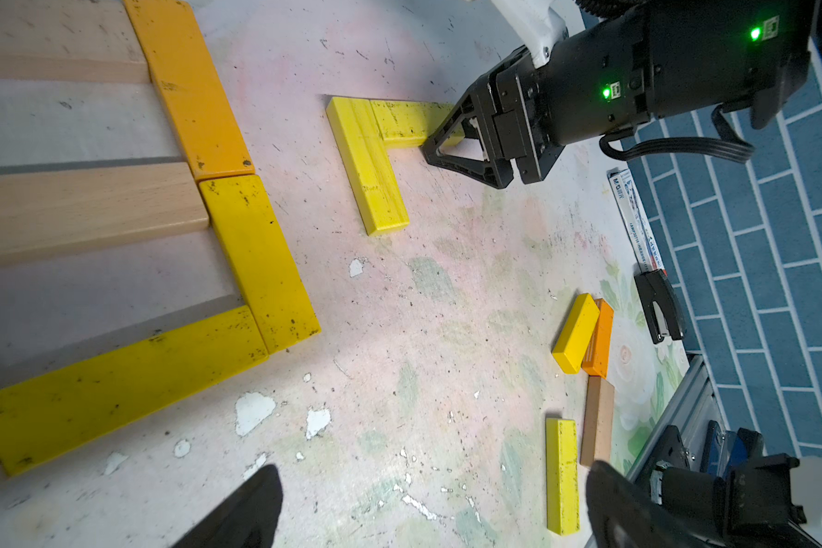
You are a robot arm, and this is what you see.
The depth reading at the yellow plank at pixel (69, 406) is 12.1 cm.
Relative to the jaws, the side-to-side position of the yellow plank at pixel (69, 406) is 14.2 cm to the left.
